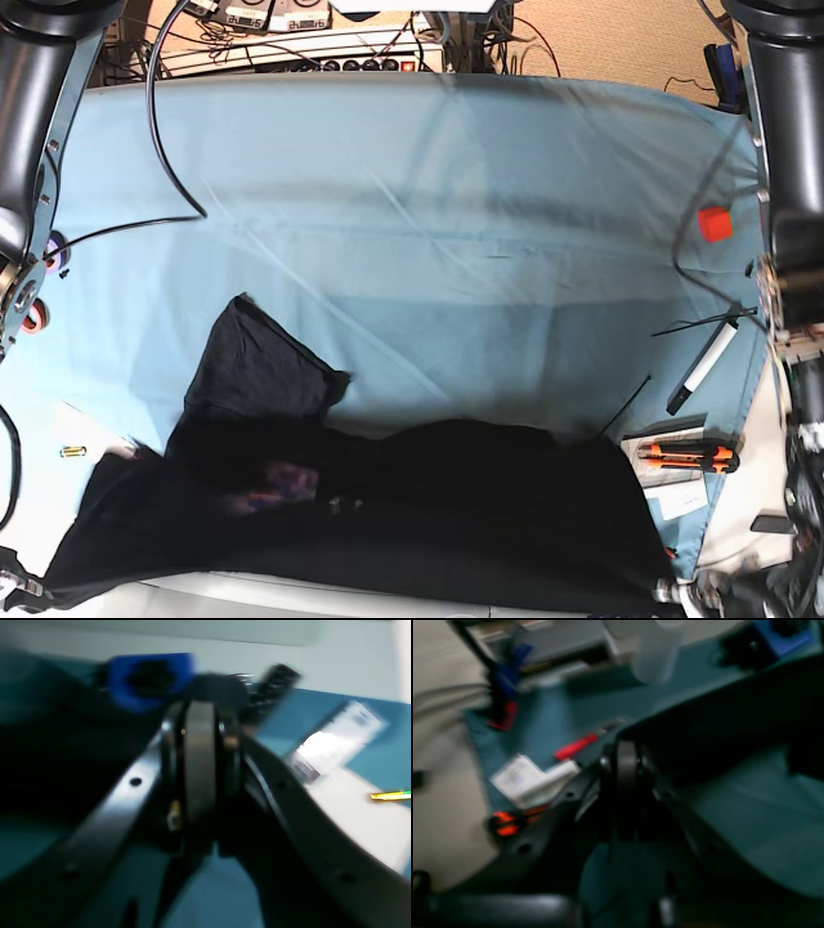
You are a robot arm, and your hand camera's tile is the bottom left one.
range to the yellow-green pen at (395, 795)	44.9 centimeters
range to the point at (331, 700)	49.2 centimeters
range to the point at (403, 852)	43.7 centimeters
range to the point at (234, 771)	9.4 centimeters
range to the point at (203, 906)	45.4 centimeters
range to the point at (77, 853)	6.5 centimeters
